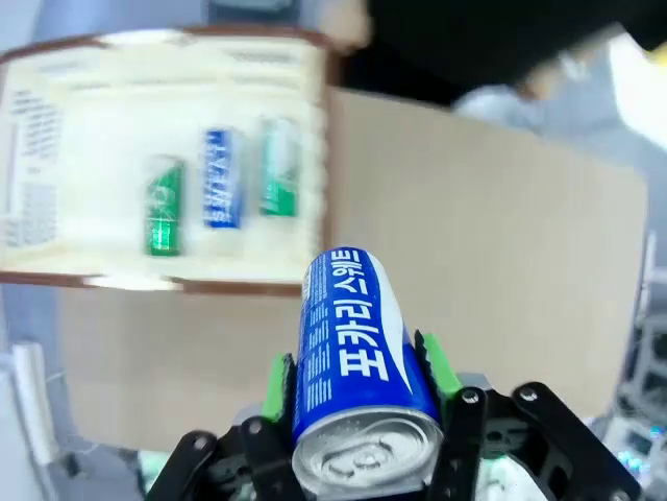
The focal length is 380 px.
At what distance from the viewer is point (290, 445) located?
3.98 inches

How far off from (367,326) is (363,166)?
0.427 meters

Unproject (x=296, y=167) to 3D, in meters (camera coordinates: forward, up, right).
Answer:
(0.470, 0.115, -0.040)

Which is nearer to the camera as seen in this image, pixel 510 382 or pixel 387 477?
pixel 387 477

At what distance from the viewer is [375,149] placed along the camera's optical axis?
53.2cm

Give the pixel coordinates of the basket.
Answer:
(63, 157)

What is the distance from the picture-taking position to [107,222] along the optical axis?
45.9cm

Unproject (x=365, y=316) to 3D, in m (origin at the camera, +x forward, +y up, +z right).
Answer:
(0.136, -0.021, 0.014)

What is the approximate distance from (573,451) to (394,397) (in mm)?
55

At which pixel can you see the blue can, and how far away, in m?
(353, 370), 0.109 m

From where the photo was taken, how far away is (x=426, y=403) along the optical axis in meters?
0.103

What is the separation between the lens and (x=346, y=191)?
52.0 cm

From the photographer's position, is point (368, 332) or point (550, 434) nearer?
point (550, 434)

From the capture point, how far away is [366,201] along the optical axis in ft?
1.748

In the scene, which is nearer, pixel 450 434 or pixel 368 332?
pixel 450 434

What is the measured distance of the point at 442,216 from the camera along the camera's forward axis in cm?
58.0

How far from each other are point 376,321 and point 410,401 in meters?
0.039

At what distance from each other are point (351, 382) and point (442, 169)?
53.1 cm

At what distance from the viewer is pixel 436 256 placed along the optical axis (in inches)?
22.90
